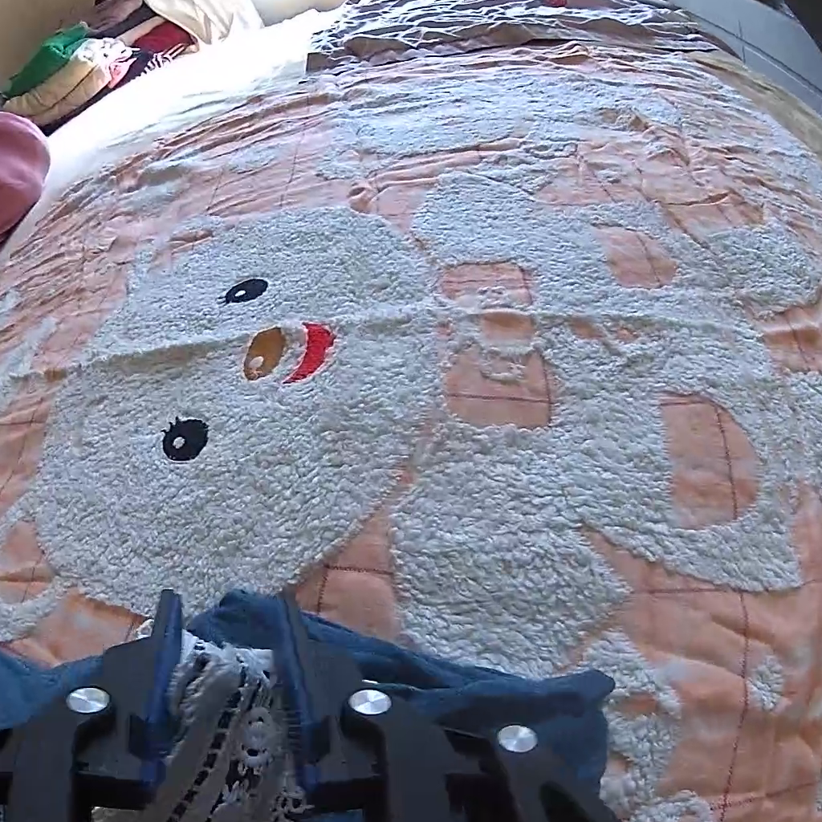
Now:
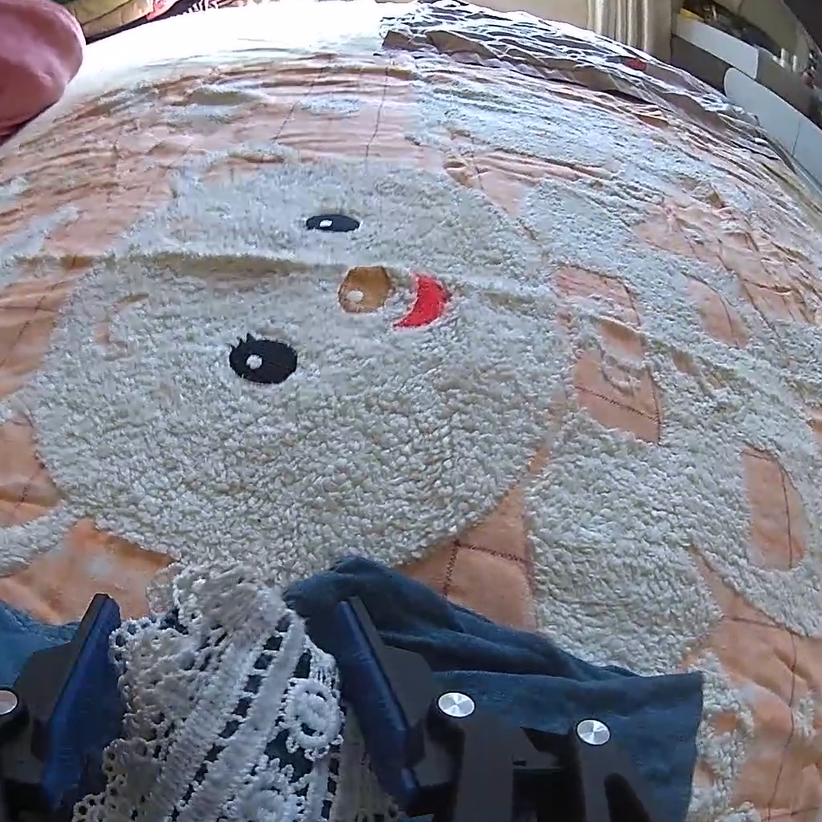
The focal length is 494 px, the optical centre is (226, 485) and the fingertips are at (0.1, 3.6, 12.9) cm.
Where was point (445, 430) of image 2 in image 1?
[316, 471]
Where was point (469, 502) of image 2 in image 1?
[334, 530]
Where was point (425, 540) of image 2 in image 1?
[299, 569]
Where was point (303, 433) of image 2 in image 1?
[209, 497]
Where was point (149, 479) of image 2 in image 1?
[110, 552]
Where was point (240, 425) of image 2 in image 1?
[167, 499]
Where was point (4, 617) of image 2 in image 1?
[18, 667]
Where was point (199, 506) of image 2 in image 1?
[142, 567]
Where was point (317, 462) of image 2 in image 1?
[219, 519]
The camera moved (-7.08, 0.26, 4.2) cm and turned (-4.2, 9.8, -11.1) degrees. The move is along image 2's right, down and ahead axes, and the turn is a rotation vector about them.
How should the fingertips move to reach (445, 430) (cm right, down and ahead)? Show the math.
Match in image 1: (316, 471)
Lens distortion: noticeable, but triangulation still works here
Corrected for the turn = (316, 471) rotated by (4.2, -9.8, 11.1) degrees = (236, 445)
Shift in x = 236 - 445 = -209 px
Pixels from centre = 236 - 226 = 10 px
Depth = (focal length * move right - pixels from centre * move ahead) / shift = (494 * (-7.08) - 10 * 4.2) / (-209) = (-3497.52 - 42) / (-209) = -3539.52 / (-209) = 16.9 cm
Right of the camera: about 8.1 cm
Down from the camera: about -2.0 cm
From the fingertips = (right, down, depth) - fingertips = (8.1, -2.0, 16.9) - (0.1, 3.6, 12.9) = (8.0, -5.6, 4.0) cm
Would closing now pinch that exact spot? no
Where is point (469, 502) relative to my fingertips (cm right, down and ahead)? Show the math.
Match in image 1: (334, 530)
Lens distortion: too large to triangulate
Depth: about 14.4 cm
Right of the camera: about 7.7 cm
Down from the camera: about 0.5 cm
From the fingertips = (right, down, depth) - fingertips = (7.7, 0.5, 14.4) - (0.1, 3.6, 12.9) = (7.6, -3.1, 1.5) cm
Would closing now pinch that exact spot? no
